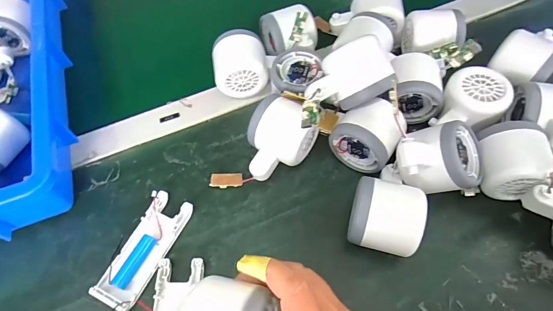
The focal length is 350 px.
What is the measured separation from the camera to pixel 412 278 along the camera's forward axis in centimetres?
30.1

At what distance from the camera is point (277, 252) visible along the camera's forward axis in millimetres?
322

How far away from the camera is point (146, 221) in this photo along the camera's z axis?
0.34 m

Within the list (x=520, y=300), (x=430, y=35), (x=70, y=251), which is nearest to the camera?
(x=520, y=300)

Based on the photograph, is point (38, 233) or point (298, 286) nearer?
point (298, 286)

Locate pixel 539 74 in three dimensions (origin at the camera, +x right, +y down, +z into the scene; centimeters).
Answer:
(26.4, -8.2, 35.2)

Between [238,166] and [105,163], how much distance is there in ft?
0.47

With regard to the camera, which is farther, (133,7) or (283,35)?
(133,7)

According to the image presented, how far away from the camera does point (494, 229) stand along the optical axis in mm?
319

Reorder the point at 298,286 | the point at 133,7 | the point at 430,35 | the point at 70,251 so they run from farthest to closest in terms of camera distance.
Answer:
1. the point at 133,7
2. the point at 430,35
3. the point at 70,251
4. the point at 298,286

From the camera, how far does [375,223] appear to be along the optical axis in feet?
0.96

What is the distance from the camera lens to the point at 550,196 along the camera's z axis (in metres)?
0.28

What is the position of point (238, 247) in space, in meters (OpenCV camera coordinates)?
(-0.035, 0.085, 0.325)

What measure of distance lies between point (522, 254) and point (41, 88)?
469 mm

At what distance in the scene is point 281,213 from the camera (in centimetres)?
34.0

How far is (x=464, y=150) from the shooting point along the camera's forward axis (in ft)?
1.01

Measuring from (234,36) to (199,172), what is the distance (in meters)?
0.15

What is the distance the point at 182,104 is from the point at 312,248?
22.3 centimetres

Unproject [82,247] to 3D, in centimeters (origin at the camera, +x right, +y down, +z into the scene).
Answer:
(-18.4, 8.7, 33.3)

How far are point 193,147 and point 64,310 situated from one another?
18.8 centimetres

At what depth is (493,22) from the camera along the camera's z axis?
46.1 cm

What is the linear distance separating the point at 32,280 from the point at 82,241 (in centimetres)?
5.1
